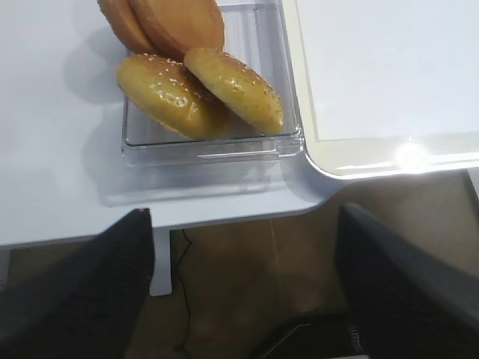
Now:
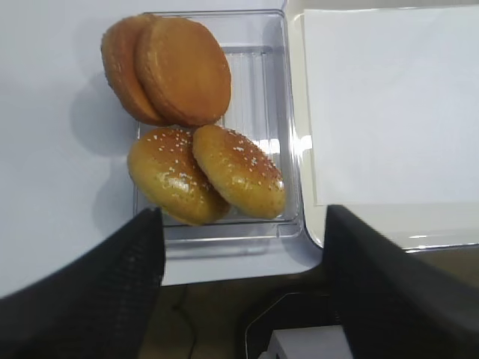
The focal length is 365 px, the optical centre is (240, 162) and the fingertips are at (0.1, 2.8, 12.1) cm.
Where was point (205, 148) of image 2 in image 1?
[196, 55]
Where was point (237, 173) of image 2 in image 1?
[229, 71]
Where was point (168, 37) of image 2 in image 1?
out of view
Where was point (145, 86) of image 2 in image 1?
[136, 10]
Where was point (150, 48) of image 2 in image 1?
out of view
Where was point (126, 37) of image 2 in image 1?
out of view
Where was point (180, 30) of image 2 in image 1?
out of view
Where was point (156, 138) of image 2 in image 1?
[147, 55]
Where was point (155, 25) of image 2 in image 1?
out of view
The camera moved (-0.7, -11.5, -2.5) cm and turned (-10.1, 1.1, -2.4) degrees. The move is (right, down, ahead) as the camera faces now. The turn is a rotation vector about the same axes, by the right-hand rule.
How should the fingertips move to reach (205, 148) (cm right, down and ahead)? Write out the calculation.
Same point in image 1: (196, 55)
Lens distortion: small
With the camera's turn undone = (196, 55) rotated by (10.1, -1.1, 2.4) degrees = (192, -22)
Disparity in y = -22 - 148 = -170 px
Pixels from centre = -22 - 162 = -184 px
Depth = (focal length · move down - pixels from centre · move ahead) / disparity = (365 · (-11.5) - (-184) · (-2.5)) / (-170) = (-4197.5 - 460) / (-170) = -4657.5 / (-170) = 27.4 cm
Right of the camera = (x - centre x) · depth / focal length = (205 - 240) · 27.4 / 365 = -2.6 cm
Down from the camera = (y - centre y) · depth / focal length = (148 - 162) · 27.4 / 365 = -1.1 cm
Offset = (right, down, depth) - fingertips = (-2.6, -1.1, 27.4) - (0.1, 2.8, 12.1) = (-2.7, -3.9, 15.3) cm
If I closed now, would that point be between the fingertips? no
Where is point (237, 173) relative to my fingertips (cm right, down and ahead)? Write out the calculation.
Same point in image 1: (229, 71)
Lens distortion: small
With the camera's turn undone = (229, 71) rotated by (10.1, -1.1, 2.4) degrees = (227, -2)
Disparity in y = -2 - 173 = -175 px
Pixels from centre = -2 - 162 = -164 px
Depth = (focal length · move down - pixels from centre · move ahead) / disparity = (365 · (-11.5) - (-164) · (-2.5)) / (-175) = (-4197.5 - 410) / (-175) = -4607.5 / (-175) = 26.3 cm
Right of the camera = (x - centre x) · depth / focal length = (237 - 240) · 26.3 / 365 = -0.2 cm
Down from the camera = (y - centre y) · depth / focal length = (173 - 162) · 26.3 / 365 = 0.8 cm
Offset = (right, down, depth) - fingertips = (-0.2, 0.8, 26.3) - (0.1, 2.8, 12.1) = (-0.3, -2.0, 14.2) cm
If I closed now, would that point be between the fingertips? no
